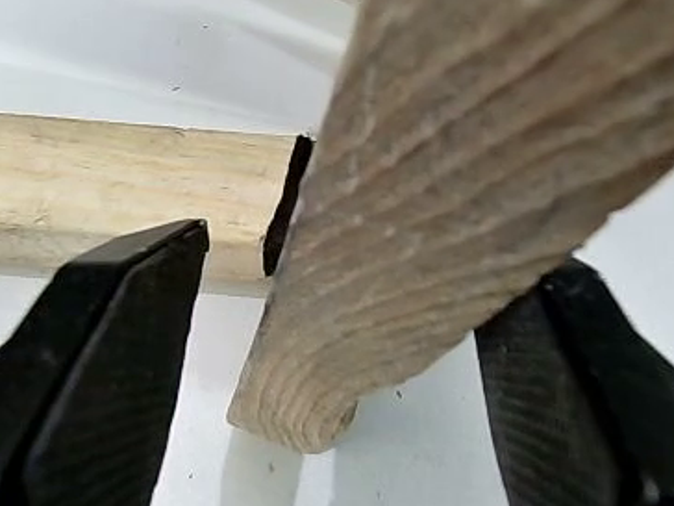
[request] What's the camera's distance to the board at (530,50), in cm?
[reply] Approximately 5.0 cm.
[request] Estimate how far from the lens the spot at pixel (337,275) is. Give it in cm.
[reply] Approximately 7.5 cm.
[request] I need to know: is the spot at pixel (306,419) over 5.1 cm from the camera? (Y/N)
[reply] Y.
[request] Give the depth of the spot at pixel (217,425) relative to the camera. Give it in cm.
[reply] Approximately 13.7 cm.
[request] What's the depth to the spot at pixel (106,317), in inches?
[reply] Approximately 2.6 in.
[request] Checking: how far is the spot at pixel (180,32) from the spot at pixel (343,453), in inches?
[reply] Approximately 6.5 in.
